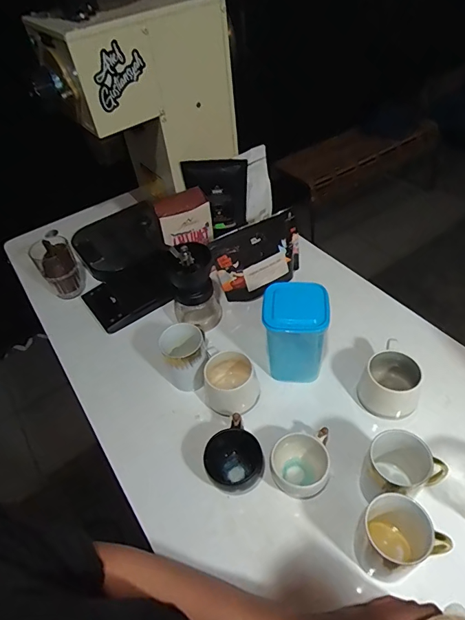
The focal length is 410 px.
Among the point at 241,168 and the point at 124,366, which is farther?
the point at 241,168

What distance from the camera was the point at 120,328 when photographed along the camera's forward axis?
0.817 meters

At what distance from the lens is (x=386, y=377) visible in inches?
26.20

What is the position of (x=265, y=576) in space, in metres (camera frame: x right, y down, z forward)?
(0.040, 0.330, 0.506)

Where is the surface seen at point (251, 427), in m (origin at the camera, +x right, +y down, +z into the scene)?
(0.030, 0.188, 0.654)

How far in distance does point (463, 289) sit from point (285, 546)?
176.9cm

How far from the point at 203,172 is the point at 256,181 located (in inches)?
6.11

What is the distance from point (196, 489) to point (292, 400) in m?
0.207

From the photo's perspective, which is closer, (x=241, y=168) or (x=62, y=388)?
(x=241, y=168)

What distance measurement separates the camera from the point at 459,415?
636 millimetres

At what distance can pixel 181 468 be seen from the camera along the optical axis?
61.3 centimetres

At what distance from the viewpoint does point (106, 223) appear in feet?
3.380

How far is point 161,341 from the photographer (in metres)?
0.678

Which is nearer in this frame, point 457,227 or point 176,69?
point 176,69

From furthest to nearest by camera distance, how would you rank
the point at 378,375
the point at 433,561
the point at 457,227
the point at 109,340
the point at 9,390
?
the point at 457,227 → the point at 9,390 → the point at 109,340 → the point at 378,375 → the point at 433,561

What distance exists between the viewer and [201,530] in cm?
54.6

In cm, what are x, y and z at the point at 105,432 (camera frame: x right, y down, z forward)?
(-19.7, 19.1, 63.4)

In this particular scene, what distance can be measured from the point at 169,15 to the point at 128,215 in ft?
1.509

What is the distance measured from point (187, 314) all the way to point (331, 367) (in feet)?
0.979

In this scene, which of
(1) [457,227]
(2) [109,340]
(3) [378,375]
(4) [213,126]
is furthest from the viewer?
(1) [457,227]

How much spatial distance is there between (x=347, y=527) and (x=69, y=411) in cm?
148.5

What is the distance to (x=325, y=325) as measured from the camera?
1.914 ft

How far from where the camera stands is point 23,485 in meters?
1.585
